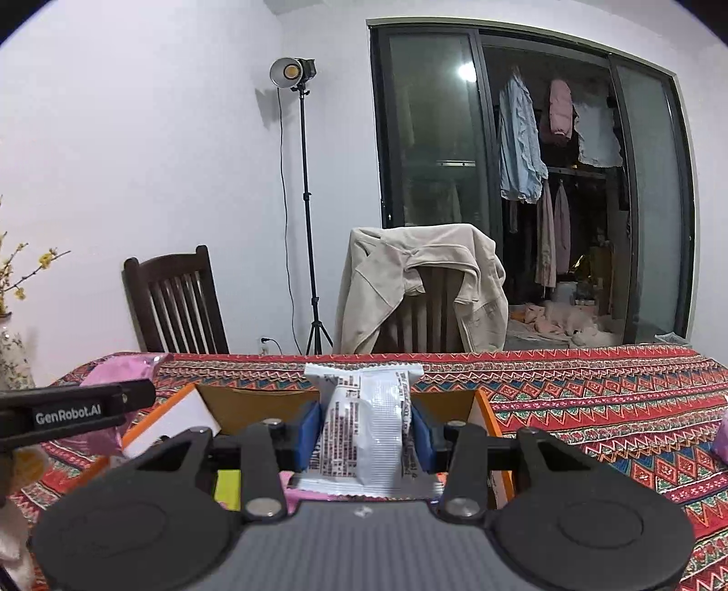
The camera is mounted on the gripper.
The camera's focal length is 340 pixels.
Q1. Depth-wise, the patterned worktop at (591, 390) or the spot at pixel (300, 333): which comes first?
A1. the patterned worktop at (591, 390)

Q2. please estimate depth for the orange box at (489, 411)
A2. about 28 centimetres

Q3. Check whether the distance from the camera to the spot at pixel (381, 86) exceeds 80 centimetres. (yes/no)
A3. yes

